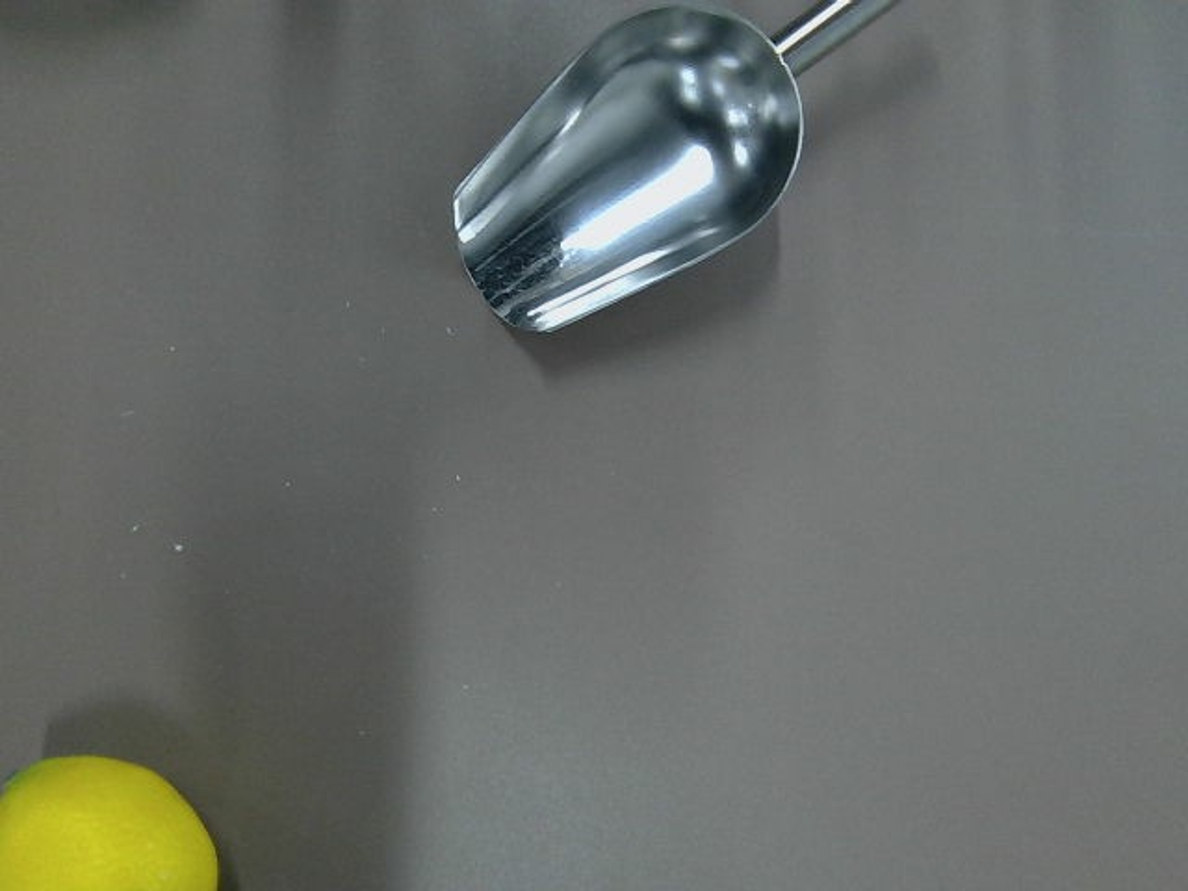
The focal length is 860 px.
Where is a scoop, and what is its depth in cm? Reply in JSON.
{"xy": [641, 177], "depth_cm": 34.8}
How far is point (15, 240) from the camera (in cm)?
35.8
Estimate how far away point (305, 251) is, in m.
0.363
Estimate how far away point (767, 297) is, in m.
0.371
